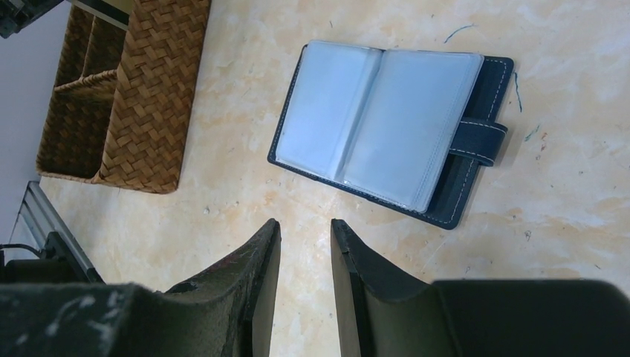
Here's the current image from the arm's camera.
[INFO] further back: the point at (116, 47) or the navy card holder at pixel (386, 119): The point at (116, 47)
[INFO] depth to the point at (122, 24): 323 millimetres
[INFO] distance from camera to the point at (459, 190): 182 millimetres
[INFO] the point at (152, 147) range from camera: 325 millimetres
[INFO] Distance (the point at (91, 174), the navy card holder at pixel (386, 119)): 427 millimetres
